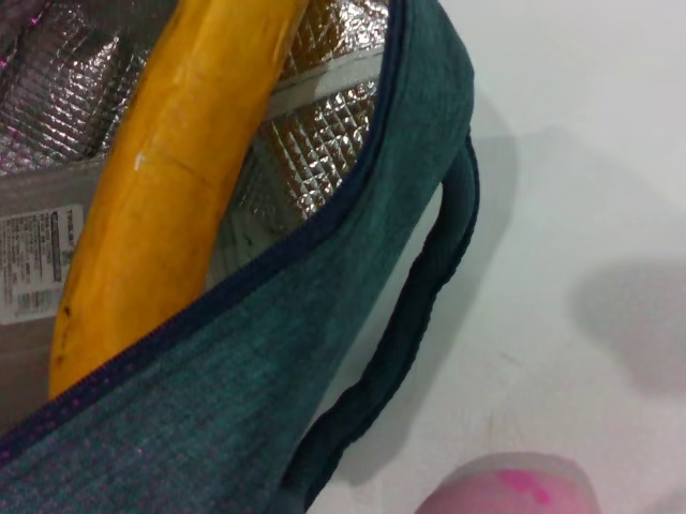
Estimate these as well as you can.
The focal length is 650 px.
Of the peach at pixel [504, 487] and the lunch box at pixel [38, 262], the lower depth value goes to the peach.
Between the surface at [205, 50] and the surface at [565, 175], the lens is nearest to the surface at [205, 50].
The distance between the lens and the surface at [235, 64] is 198mm.
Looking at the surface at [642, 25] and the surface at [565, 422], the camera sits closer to the surface at [565, 422].
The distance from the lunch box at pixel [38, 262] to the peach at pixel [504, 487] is 185mm.
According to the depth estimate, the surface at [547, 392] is 239mm from the camera.
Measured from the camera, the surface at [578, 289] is 252mm away.
